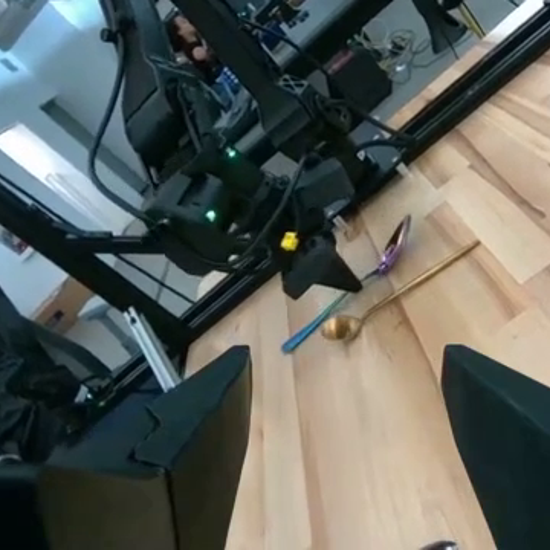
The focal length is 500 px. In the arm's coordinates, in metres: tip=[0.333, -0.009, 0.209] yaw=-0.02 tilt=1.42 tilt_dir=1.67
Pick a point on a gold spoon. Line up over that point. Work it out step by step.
Gold spoon: at (344, 327)
Spot straight below the gripper: right of the picture
Error right in the picture ~ -0.128 m
Error up in the picture ~ 0.317 m
Picture right, in the arm's axes = (cos(yaw), sin(yaw)) = (cos(-0.02), sin(-0.02)) = (1.000, -0.020)
Picture up, in the arm's axes = (-sin(yaw), cos(yaw)) = (0.020, 1.000)
Move = error right * picture right + error up * picture up = -0.128 * (1.000, -0.020) + 0.317 * (0.020, 1.000) = (-0.122, 0.320) m
New position = tip + move = (0.333, -0.009) + (-0.122, 0.320) = (0.211, 0.311) m
Length of the move = sqrt((-0.122)**2 + 0.320**2) = 0.342 m
Lined up to begin with (within 0.02 m)? 0.342 >= 0.02, so no
